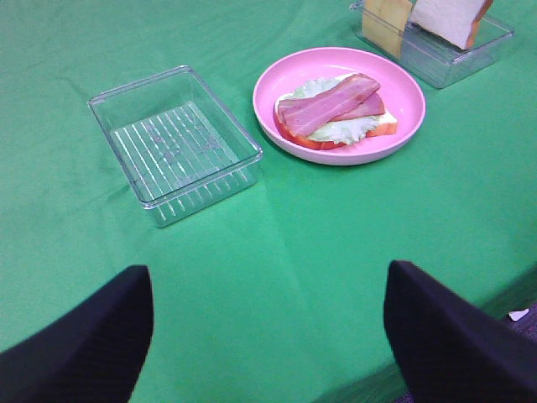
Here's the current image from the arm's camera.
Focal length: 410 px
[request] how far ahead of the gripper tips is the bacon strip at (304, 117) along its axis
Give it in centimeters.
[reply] 38.8 centimeters
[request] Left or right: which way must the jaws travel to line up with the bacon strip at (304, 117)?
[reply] right
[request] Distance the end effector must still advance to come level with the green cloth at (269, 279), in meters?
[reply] 0.233 meters
